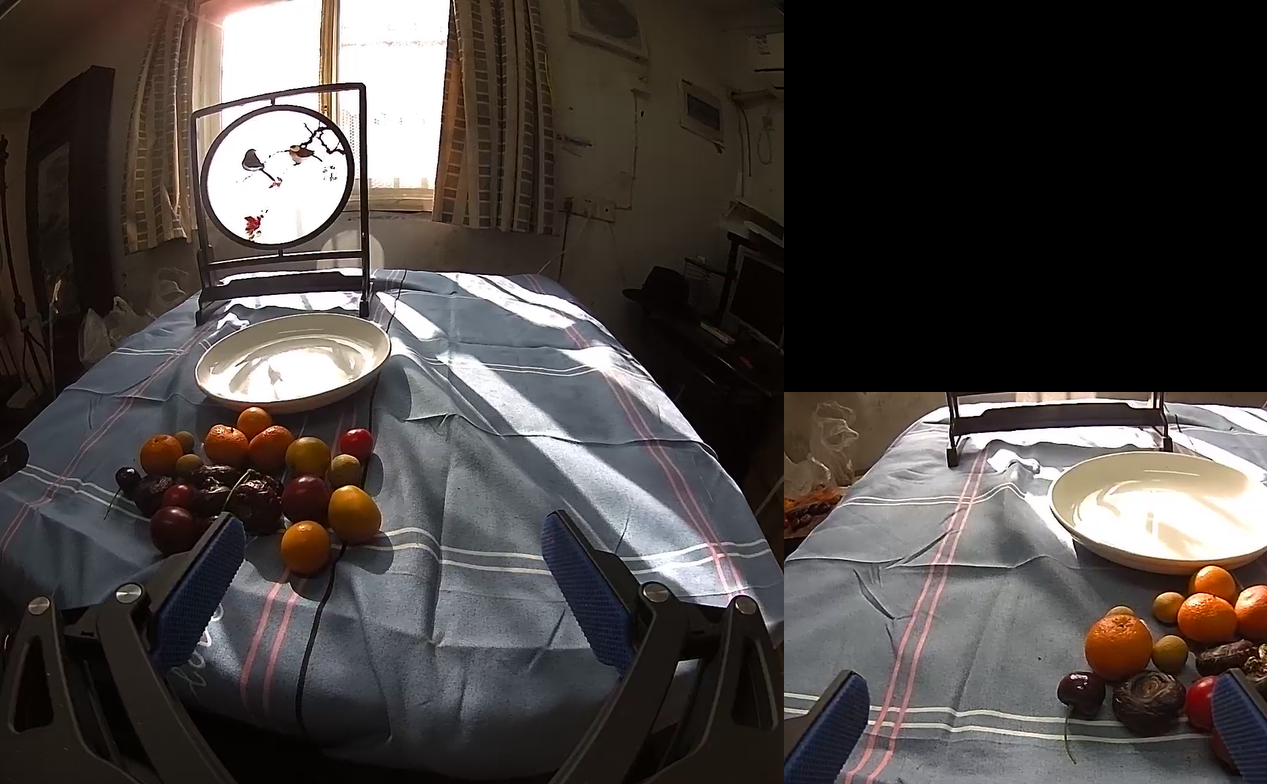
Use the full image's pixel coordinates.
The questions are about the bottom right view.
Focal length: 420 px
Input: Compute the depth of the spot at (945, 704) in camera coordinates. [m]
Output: 0.270
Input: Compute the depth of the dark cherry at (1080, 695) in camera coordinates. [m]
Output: 0.250
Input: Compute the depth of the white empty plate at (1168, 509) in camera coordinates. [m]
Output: 0.450
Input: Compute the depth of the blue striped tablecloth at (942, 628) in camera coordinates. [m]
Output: 0.331
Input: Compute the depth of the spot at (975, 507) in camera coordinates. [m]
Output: 0.488
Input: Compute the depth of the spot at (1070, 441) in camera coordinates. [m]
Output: 0.673
